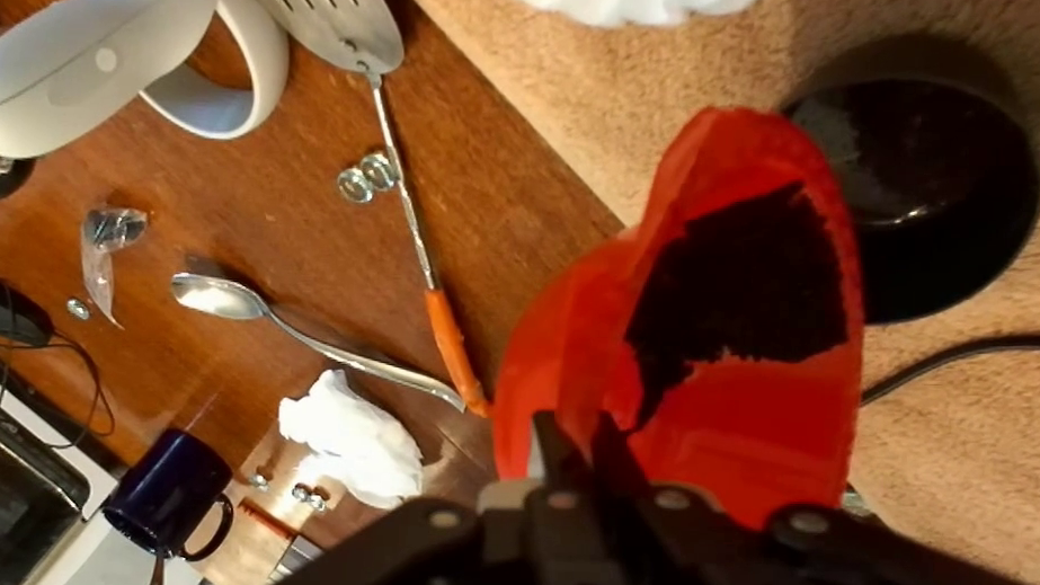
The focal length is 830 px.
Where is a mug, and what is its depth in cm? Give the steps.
Location: (171, 484)
Endpoints: (144, 549), (215, 451)
Apparent size = √((215 − 144)² + (549 − 451)²) = 121 px
Real size ≈ 11.1 cm
Distance = focal length × real size ÷ apparent size = 830 × 11.1 ÷ 121 = 76.1 cm
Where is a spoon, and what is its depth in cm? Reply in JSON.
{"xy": [207, 292], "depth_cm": 54.1}
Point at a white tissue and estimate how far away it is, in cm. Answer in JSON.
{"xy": [362, 444], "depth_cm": 58.4}
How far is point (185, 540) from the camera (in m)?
0.798
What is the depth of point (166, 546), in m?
0.773
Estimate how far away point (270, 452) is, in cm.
73.7
